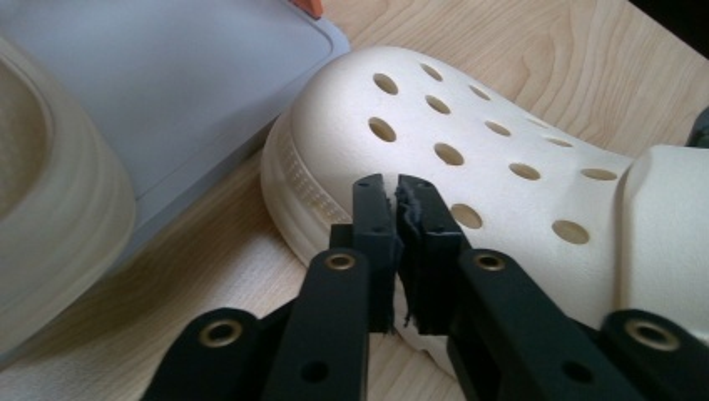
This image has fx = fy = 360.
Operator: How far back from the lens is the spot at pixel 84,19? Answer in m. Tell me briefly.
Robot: The spot at pixel 84,19 lies at roughly 0.17 metres from the camera.
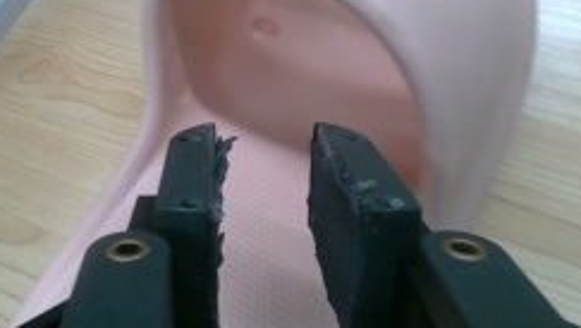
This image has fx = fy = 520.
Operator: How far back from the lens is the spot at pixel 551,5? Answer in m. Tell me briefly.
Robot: The spot at pixel 551,5 lies at roughly 0.21 metres from the camera.
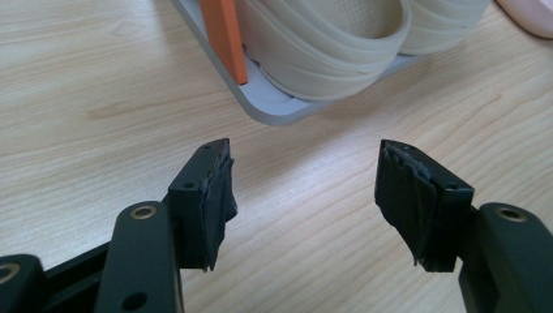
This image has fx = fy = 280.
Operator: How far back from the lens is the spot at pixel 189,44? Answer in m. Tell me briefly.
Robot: The spot at pixel 189,44 lies at roughly 0.19 metres from the camera.
